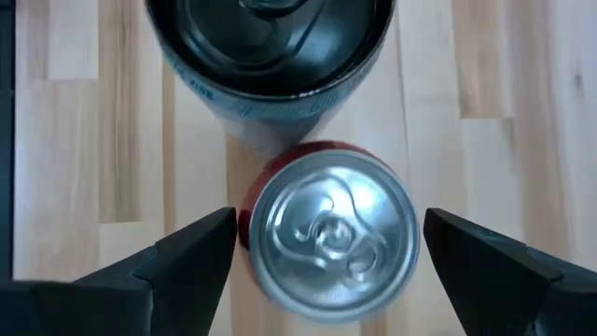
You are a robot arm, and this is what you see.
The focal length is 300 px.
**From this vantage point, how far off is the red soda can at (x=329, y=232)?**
roughly 9.3 cm

